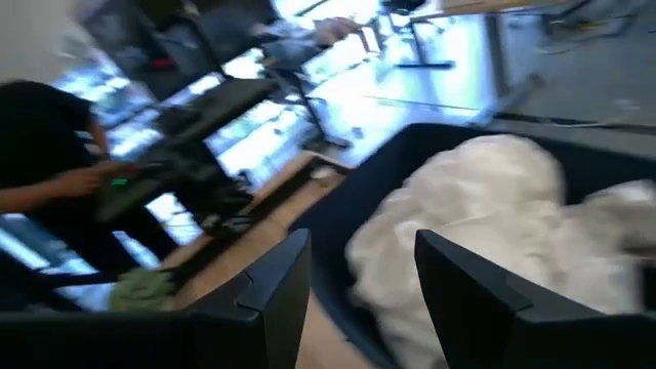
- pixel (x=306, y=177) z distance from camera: 103.8 centimeters
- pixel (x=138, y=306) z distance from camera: 74.0 centimeters
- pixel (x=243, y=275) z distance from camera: 7.3 centimeters
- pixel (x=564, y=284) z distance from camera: 29.4 centimeters
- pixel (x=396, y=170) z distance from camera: 52.3 centimeters
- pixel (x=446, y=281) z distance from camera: 8.2 centimeters
